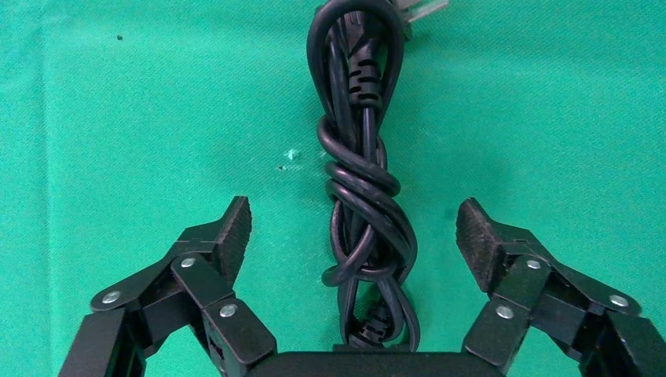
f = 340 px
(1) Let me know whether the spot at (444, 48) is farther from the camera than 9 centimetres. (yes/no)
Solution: Yes.
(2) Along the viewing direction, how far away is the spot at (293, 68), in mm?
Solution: I'd estimate 175 millimetres.
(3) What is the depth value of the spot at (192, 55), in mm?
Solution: The depth is 179 millimetres.
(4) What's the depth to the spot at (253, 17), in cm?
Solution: It's about 17.2 centimetres away.
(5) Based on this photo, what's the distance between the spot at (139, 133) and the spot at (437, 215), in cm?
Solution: Somewhere around 17.0 centimetres.
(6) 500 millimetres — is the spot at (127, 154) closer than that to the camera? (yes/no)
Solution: Yes.
